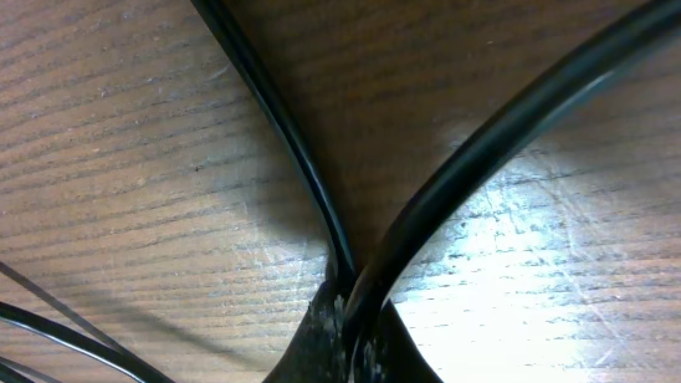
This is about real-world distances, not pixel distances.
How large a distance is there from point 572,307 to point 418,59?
6.4 cm

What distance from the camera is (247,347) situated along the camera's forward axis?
0.12 metres

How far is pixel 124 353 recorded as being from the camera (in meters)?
0.13

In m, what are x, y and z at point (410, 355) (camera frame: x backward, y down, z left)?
(-0.066, 0.026, -0.011)

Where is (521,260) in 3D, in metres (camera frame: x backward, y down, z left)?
(-0.083, 0.014, -0.037)

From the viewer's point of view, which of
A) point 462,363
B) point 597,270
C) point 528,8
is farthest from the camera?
point 462,363

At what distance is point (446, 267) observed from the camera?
0.09 metres

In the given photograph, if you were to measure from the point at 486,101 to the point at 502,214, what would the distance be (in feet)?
0.08

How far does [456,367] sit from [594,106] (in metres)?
0.07

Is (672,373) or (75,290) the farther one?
(75,290)

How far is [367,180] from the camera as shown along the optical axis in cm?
8.0

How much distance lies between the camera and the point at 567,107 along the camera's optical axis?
6.5cm

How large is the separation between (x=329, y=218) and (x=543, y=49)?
0.05m

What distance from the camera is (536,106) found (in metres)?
0.07

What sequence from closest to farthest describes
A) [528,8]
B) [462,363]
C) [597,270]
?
[528,8]
[597,270]
[462,363]

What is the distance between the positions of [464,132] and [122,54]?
0.07 m

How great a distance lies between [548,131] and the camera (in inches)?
2.69

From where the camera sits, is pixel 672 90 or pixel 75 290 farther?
pixel 75 290

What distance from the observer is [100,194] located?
0.10 meters

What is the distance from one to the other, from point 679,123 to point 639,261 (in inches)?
1.14

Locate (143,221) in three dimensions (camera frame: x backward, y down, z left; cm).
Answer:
(-9.7, 0.7, 4.7)

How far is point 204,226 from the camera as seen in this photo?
94 mm

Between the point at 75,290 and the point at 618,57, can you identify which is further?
the point at 75,290
